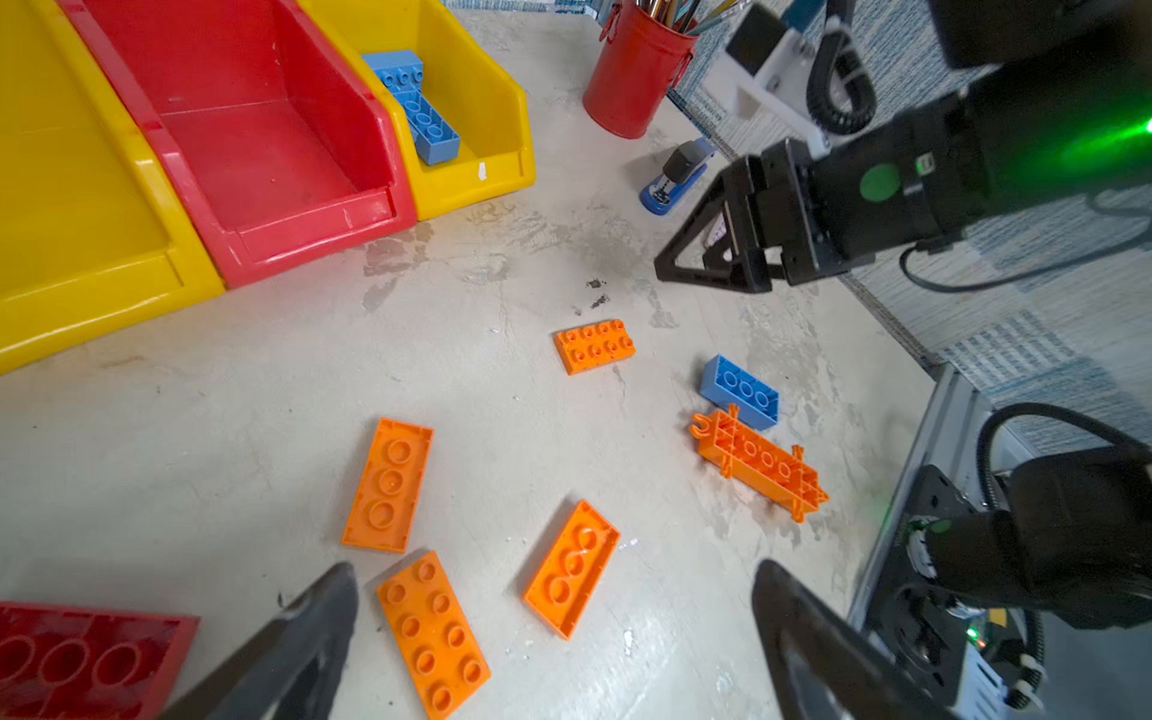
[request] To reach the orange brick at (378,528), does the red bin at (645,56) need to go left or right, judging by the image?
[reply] left
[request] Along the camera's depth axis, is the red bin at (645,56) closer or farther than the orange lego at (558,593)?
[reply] farther
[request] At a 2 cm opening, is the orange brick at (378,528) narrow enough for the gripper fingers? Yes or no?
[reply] no
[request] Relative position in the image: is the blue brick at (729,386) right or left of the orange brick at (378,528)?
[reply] right
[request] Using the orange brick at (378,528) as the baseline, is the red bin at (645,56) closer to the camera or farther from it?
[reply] farther
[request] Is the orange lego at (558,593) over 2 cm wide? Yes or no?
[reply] yes
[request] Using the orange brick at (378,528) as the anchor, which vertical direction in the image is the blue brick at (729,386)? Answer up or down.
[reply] up
